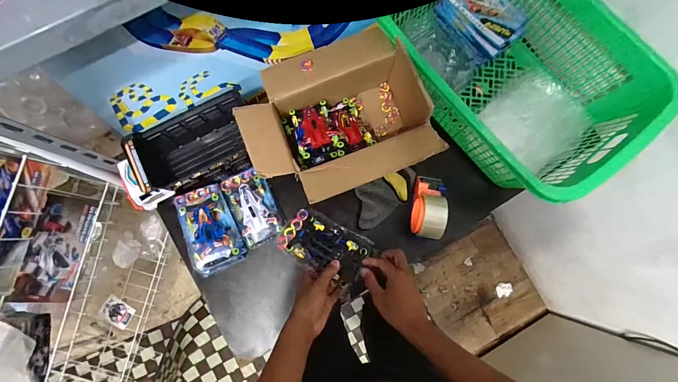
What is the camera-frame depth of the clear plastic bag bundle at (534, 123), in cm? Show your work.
Edges: (503, 85), (571, 153)
Physical size parallel to the image plane ~ 22.2 cm
Size in the image = sqrt((571 - 503)**2 + (153 - 85)**2) = 96 px
Focal length ~ 310 px
Depth = focal length * physical size / size in the image = 310 * 22.2 / 96 = 71.7 cm
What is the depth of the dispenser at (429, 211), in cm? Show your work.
Edges: (433, 178), (426, 238)
Physical size parallel to the image plane ~ 13.1 cm
Size in the image = sqrt((433 - 426)**2 + (238 - 178)**2) = 60 px
Depth = focal length * physical size / size in the image = 310 * 13.1 / 60 = 67.7 cm
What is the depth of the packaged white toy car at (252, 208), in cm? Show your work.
Edges: (238, 173), (268, 239)
Physical size parallel to the image plane ~ 16.5 cm
Size in the image = sqrt((268 - 238)**2 + (239 - 173)**2) = 72 px
Depth = focal length * physical size / size in the image = 310 * 16.5 / 72 = 71.0 cm
